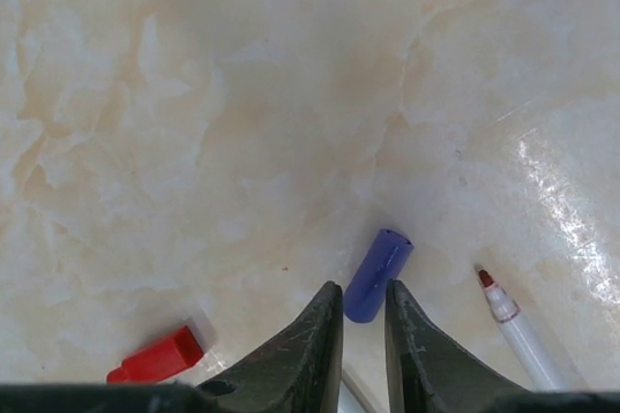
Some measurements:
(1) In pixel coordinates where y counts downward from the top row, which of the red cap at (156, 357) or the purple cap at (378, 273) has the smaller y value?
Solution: the purple cap
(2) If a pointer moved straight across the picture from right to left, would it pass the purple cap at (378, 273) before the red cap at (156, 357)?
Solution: yes
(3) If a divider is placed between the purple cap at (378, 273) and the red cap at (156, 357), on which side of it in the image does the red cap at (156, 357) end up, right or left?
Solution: left
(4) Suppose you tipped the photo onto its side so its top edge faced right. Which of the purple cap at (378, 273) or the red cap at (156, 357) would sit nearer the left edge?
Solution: the red cap
